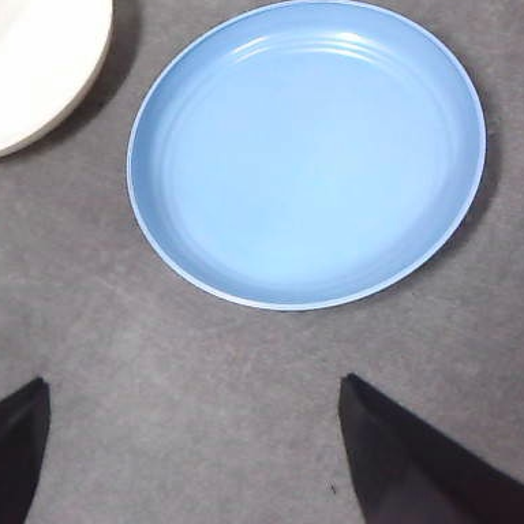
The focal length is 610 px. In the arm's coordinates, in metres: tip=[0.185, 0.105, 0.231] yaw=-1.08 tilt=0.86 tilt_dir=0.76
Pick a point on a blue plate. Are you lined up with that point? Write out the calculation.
Blue plate: at (309, 145)
Spot straight below the gripper: (316, 488)
Gap right in the image: about 0.012 m
Gap up in the image: about 0.192 m
Image right, in the arm's axes = (cos(yaw), sin(yaw)) = (cos(-1.08), sin(-1.08)) = (0.471, -0.882)
Image up, in the arm's axes = (-sin(yaw), cos(yaw)) = (0.882, 0.471)
Move = gap right * image right + gap up * image up = 0.012 * (0.471, -0.882) + 0.192 * (0.882, 0.471) = (0.175, 0.080) m
Goal = tip + move = (0.185, 0.105) + (0.175, 0.080) = (0.360, 0.185) m
Length of the move = sqrt(0.175^2 + 0.080^2) = 0.192 m
Lined up (within 0.02 m)? 0.192 >= 0.02, so no
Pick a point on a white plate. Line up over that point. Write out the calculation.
White plate: at (14, 2)
Spot straight below the gripper: (316, 488)
Gap right in the image: about -0.201 m
Gap up in the image: about 0.350 m
Image right, in the arm's axes = (cos(yaw), sin(yaw)) = (cos(-1.08), sin(-1.08)) = (0.471, -0.882)
Image up, in the arm's axes = (-sin(yaw), cos(yaw)) = (0.882, 0.471)
Move = gap right * image right + gap up * image up = -0.201 * (0.471, -0.882) + 0.350 * (0.882, 0.471) = (0.214, 0.342) m
Goal = tip + move = (0.185, 0.105) + (0.214, 0.342) = (0.399, 0.447) m
Length of the move = sqrt(0.214^2 + 0.342^2) = 0.403 m
Already lined up (within 0.02 m)? 0.403 >= 0.02, so no
